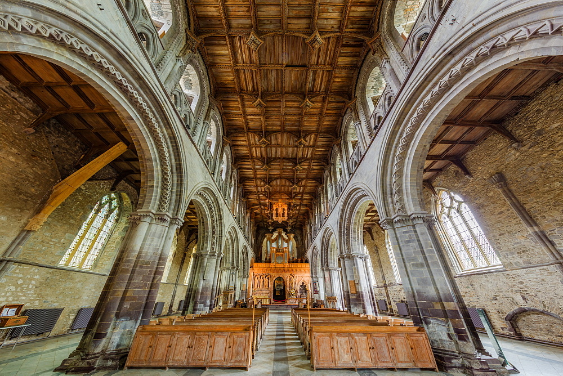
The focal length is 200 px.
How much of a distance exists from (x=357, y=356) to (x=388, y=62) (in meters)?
8.37

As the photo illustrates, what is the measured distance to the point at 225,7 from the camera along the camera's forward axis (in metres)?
7.62

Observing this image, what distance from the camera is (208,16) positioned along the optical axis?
7.92 metres

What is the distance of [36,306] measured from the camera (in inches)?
260

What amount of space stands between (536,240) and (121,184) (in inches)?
606

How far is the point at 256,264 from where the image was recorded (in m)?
20.6

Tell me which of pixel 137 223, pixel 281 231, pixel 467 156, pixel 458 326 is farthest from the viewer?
pixel 281 231

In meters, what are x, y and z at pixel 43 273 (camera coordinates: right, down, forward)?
(-7.95, 2.86, 6.82)

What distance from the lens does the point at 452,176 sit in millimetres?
8656

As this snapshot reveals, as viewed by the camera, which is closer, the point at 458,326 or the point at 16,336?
the point at 458,326

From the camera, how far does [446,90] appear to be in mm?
4648

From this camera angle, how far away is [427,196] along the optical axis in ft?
32.0

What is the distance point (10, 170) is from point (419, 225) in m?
11.2

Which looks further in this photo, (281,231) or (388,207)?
(281,231)

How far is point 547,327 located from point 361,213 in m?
5.96

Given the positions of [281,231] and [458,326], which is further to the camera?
[281,231]

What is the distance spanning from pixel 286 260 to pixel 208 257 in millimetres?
12606

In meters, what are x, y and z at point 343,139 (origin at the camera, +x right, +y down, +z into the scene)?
(3.51, -2.74, 11.65)

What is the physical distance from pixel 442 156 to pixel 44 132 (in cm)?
1398

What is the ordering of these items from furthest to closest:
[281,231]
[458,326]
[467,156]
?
[281,231] > [467,156] > [458,326]

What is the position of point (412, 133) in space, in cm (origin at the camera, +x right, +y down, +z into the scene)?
(358, -149, 560)

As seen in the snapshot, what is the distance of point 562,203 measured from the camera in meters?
5.47

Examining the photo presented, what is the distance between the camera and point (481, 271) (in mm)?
7707
